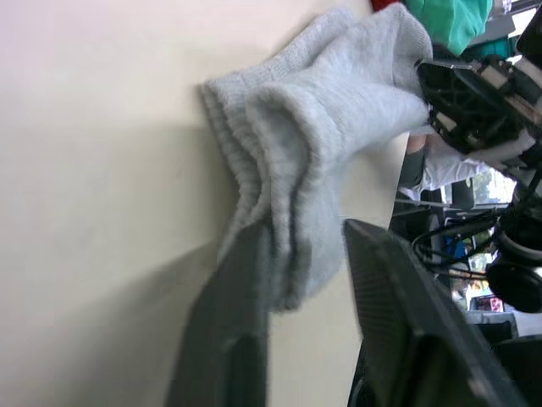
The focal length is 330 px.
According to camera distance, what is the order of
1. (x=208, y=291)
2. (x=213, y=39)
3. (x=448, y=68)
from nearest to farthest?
(x=208, y=291)
(x=213, y=39)
(x=448, y=68)

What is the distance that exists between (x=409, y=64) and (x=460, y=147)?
0.081 m

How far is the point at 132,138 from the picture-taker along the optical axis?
3.74 inches

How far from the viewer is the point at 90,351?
81 millimetres

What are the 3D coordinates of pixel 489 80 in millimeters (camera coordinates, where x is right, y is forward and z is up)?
(143, 212, 79)

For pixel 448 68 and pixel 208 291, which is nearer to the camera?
pixel 208 291

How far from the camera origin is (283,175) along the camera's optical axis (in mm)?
92

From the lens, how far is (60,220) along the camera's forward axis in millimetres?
80

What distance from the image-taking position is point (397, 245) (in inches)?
2.99

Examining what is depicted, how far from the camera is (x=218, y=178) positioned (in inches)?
4.62

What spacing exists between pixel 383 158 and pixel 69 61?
0.802ft

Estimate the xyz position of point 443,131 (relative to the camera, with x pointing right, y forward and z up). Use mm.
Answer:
(126, 237, 51)

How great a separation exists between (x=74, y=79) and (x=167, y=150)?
0.099 ft

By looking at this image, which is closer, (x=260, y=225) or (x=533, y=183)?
(x=260, y=225)

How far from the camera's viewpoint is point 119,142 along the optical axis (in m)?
0.092

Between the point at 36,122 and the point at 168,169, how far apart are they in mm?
35

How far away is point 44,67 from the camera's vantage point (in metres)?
0.079

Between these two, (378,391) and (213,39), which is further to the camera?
(213,39)

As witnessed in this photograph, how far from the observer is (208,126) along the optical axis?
0.384 feet

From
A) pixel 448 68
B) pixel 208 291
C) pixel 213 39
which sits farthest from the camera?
pixel 448 68

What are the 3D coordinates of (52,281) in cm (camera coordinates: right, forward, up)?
(-5.0, 7.8, -1.8)

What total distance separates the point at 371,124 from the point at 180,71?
2.74 inches

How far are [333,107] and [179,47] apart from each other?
0.055 metres
